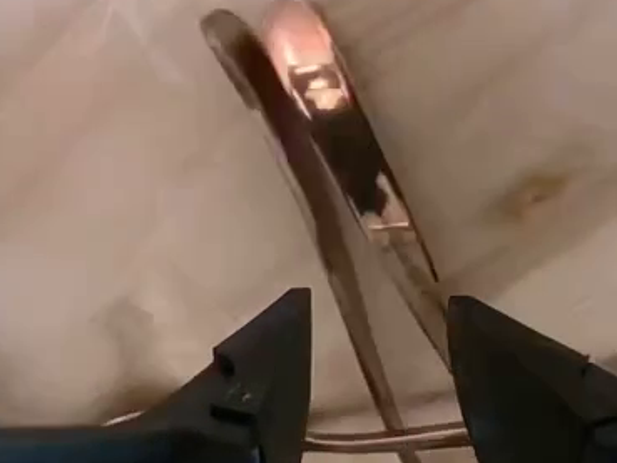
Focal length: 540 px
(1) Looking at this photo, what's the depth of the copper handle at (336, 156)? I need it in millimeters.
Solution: It's roughly 100 mm from the lens.
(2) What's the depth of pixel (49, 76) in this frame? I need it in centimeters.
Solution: Approximately 9.9 cm.
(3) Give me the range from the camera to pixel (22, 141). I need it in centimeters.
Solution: 10.5 cm.
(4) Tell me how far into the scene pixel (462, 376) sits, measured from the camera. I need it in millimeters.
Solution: The camera is 92 mm from pixel (462, 376).
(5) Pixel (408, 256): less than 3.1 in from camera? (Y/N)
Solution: N
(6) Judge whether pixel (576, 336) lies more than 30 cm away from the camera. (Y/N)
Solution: N
